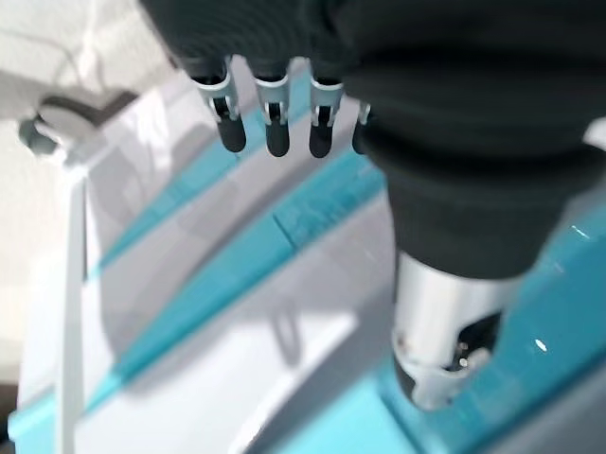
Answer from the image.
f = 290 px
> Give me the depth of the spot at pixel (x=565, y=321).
Along the camera's viewing axis, the spot at pixel (x=565, y=321) is 12.6 cm out.
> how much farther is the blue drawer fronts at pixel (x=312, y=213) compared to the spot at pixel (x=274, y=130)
From the viewpoint, the blue drawer fronts at pixel (x=312, y=213) are farther than the spot at pixel (x=274, y=130) by approximately 6.9 cm.
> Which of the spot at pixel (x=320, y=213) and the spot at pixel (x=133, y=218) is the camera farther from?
Of the two, the spot at pixel (x=320, y=213) and the spot at pixel (x=133, y=218), the farther is the spot at pixel (x=133, y=218).
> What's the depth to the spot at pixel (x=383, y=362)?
From the lens, the spot at pixel (x=383, y=362) is about 15.1 cm away.
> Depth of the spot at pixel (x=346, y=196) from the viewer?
The photo places the spot at pixel (x=346, y=196) at a depth of 21.3 cm.
